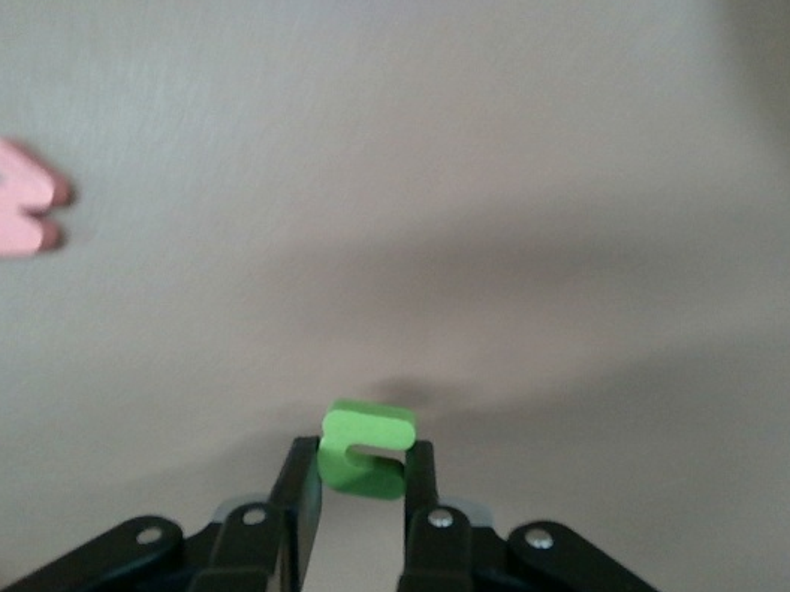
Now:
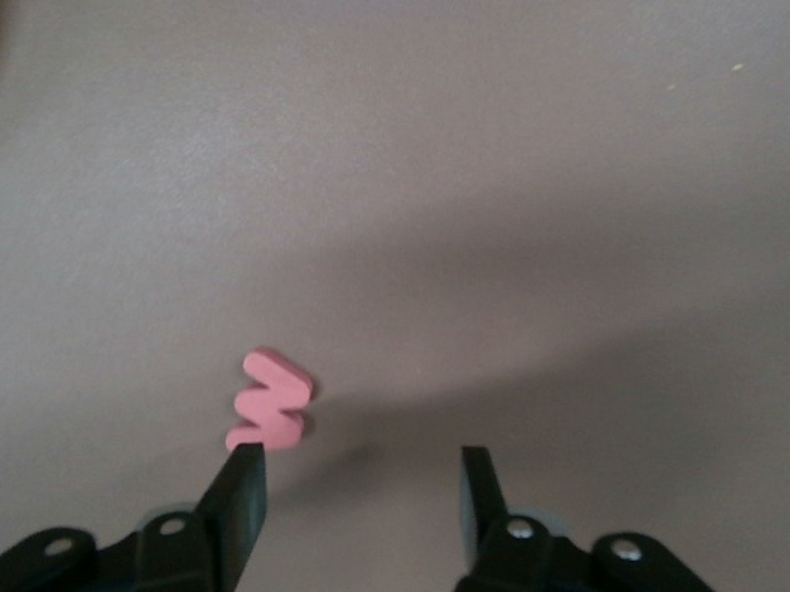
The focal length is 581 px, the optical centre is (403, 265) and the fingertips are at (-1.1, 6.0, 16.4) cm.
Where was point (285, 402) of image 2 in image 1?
[22, 202]
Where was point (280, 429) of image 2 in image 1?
[16, 233]
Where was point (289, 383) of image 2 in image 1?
[28, 180]
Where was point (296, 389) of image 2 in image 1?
[38, 190]
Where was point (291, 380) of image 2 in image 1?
[30, 177]
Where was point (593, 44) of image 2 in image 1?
out of view
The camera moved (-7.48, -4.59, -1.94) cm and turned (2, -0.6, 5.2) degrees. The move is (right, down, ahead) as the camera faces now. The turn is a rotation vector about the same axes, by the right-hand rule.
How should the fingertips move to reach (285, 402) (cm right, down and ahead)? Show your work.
In image 1: (22, 202)
Lens distortion: small
Corrected for the turn = (22, 202) rotated by (-2, 0.6, -5.2) degrees = (28, 257)
Shift in x = 28 - 285 = -257 px
Pixels from centre = 28 - 403 = -375 px
Depth = (focal length * move right - pixels from centre * move ahead) / shift = (581 * (-7.48) - (-375) * (-1.94)) / (-257) = (-4345.88 - 727.5) / (-257) = -5073.38 / (-257) = 19.7 cm
Right of the camera = (x - centre x) * depth / focal length = (285 - 403) * 19.7 / 581 = -4.0 cm
Down from the camera = (y - centre y) * depth / focal length = (402 - 265) * 19.7 / 581 = 4.6 cm
From the fingertips = (right, down, depth) - fingertips = (-4.0, 4.6, 19.7) - (-1.1, 6.0, 16.4) = (-2.9, -1.4, 3.3) cm
Between the fingers? no
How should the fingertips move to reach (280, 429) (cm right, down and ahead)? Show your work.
In image 1: (16, 233)
Lens distortion: small
Corrected for the turn = (16, 233) rotated by (-2, 0.6, -5.2) degrees = (24, 288)
Shift in x = 24 - 280 = -256 px
Pixels from centre = 24 - 403 = -379 px
Depth = (focal length * move right - pixels from centre * move ahead) / shift = (581 * (-7.48) - (-379) * (-1.94)) / (-256) = (-4345.88 - 735.26) / (-256) = -5081.14 / (-256) = 19.8 cm
Right of the camera = (x - centre x) * depth / focal length = (280 - 403) * 19.8 / 581 = -4.2 cm
Down from the camera = (y - centre y) * depth / focal length = (429 - 265) * 19.8 / 581 = 5.6 cm
From the fingertips = (right, down, depth) - fingertips = (-4.2, 5.6, 19.8) - (-1.1, 6.0, 16.4) = (-3.1, -0.4, 3.4) cm
Between the fingers? no
